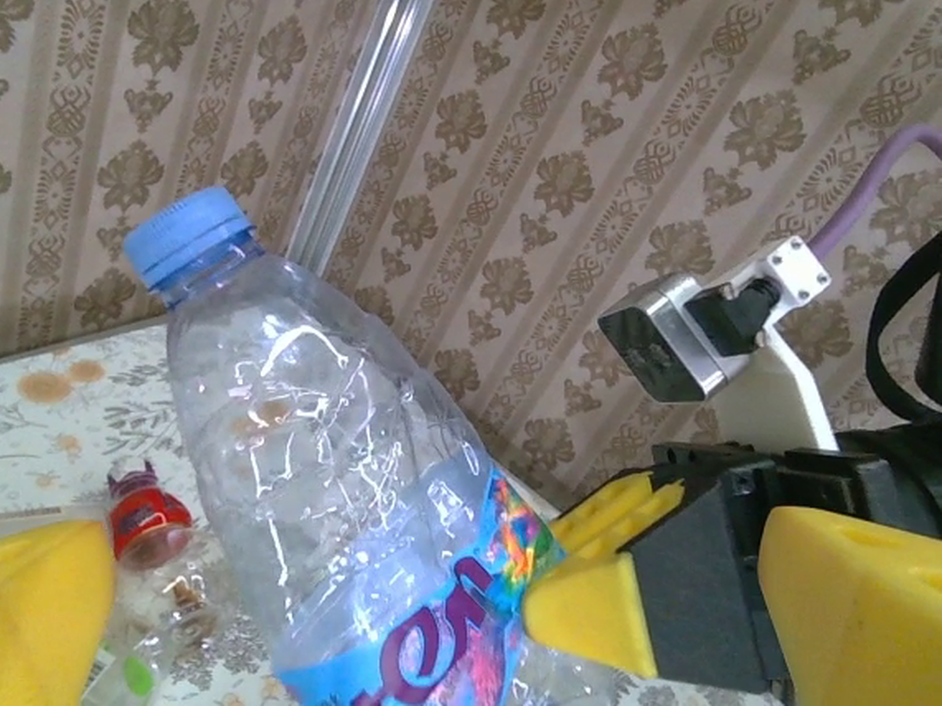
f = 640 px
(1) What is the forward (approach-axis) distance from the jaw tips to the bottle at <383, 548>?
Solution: About 4.5 cm, forward only.
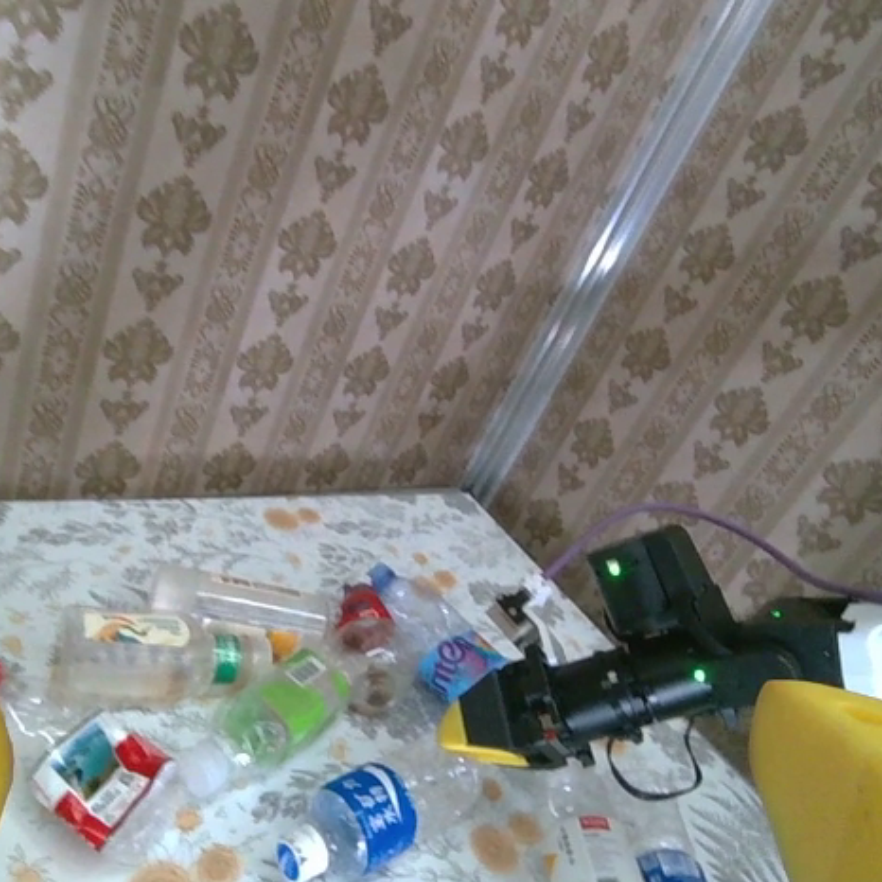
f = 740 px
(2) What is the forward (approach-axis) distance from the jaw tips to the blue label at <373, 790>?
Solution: About 27.8 cm, forward only.
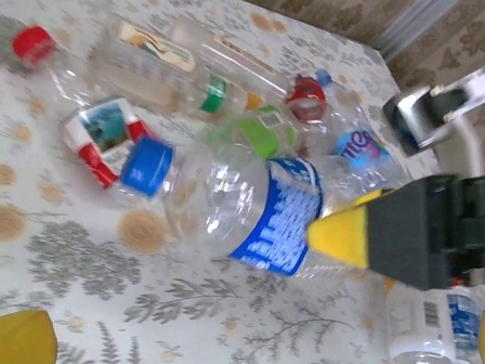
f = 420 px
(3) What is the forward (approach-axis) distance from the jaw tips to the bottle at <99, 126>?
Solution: About 25.1 cm, forward only.
